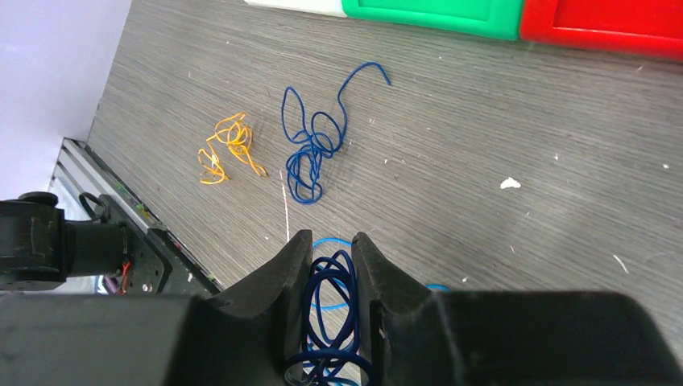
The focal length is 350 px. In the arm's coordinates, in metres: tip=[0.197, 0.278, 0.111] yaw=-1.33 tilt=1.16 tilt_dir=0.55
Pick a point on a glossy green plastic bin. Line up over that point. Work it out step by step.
Glossy green plastic bin: pixel (485, 18)
Going straight down, the gripper lands at: (417, 247)
Offset right in the image: about 0.060 m
Offset up in the image: about 0.119 m
Image right, in the arm's axes = (cos(yaw), sin(yaw)) = (cos(-1.33), sin(-1.33)) = (0.238, -0.971)
Image up, in the arm's axes = (-sin(yaw), cos(yaw)) = (0.971, 0.238)
Move = offset right * image right + offset up * image up = 0.060 * (0.238, -0.971) + 0.119 * (0.971, 0.238) = (0.130, -0.030) m
Goal = tip + move = (0.197, 0.278) + (0.130, -0.030) = (0.327, 0.248) m
Distance to move = sqrt(0.130^2 + (-0.030)^2) = 0.133 m
Lined up before moving (within 0.02 m)? 0.133 >= 0.02, so no
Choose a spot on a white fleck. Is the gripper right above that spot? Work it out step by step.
White fleck: pixel (511, 182)
Going straight down, the gripper lands at: (417, 247)
Offset right in the image: about 0.059 m
Offset up in the image: about 0.035 m
Image right, in the arm's axes = (cos(yaw), sin(yaw)) = (cos(-1.33), sin(-1.33)) = (0.238, -0.971)
Image up, in the arm's axes = (-sin(yaw), cos(yaw)) = (0.971, 0.238)
Move = offset right * image right + offset up * image up = 0.059 * (0.238, -0.971) + 0.035 * (0.971, 0.238) = (0.048, -0.049) m
Goal = tip + move = (0.197, 0.278) + (0.048, -0.049) = (0.245, 0.229) m
Distance to move = sqrt(0.048^2 + (-0.049)^2) = 0.069 m
Lined up (within 0.02 m)? 0.069 >= 0.02, so no
